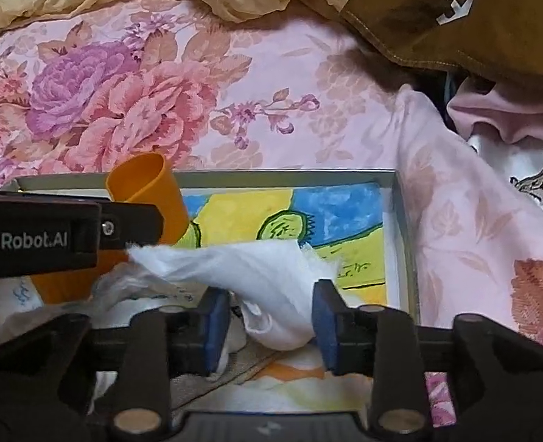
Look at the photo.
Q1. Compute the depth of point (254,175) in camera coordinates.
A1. I'd say 34.5 centimetres.

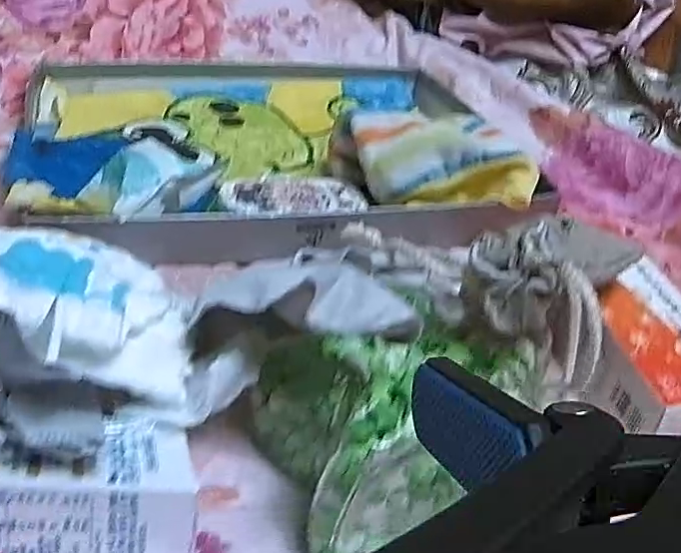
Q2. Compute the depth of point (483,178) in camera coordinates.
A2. I'd say 48.5 centimetres.

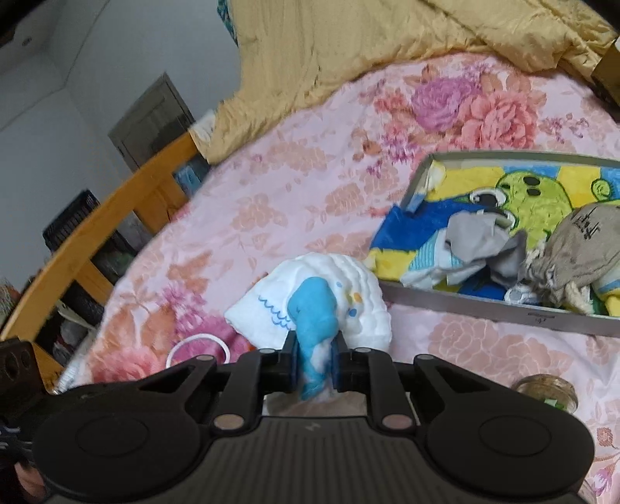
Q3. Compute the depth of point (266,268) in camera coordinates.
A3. I'd say 32.5 centimetres.

